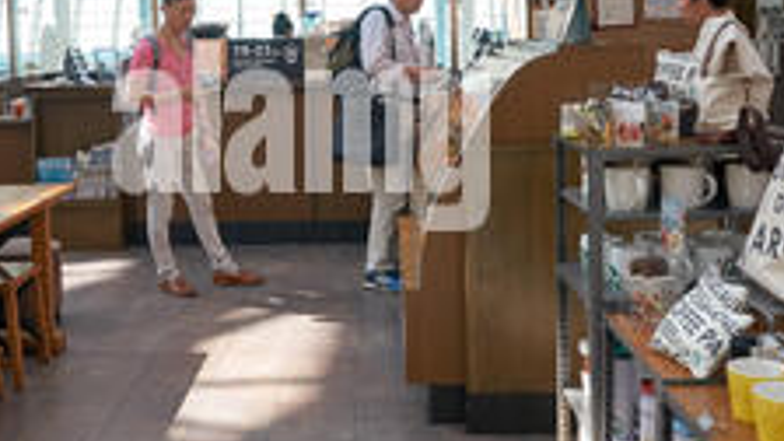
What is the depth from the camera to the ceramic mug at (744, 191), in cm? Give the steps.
Opposite edges: (746, 165), (746, 212)
Physical size across the view ≈ 12.1 cm
Size in the image = 212 − 165 = 47 px
Focal length ≈ 1090 px
Distance = focal length × physical size / size in the image = 1090 × 12.1 / 47 = 280.6 cm
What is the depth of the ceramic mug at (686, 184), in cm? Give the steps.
Opposite edges: (660, 185), (719, 185)
Physical size across the view ≈ 15.1 cm
Size in the image = 719 − 660 = 59 px
Distance = focal length × physical size / size in the image = 1090 × 15.1 / 59 = 279.0 cm
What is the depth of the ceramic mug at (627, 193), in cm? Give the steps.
Opposite edges: (627, 166), (627, 213)
Physical size across the view ≈ 12.3 cm
Size in the image = 213 − 166 = 47 px
Distance = focal length × physical size / size in the image = 1090 × 12.3 / 47 = 285.3 cm
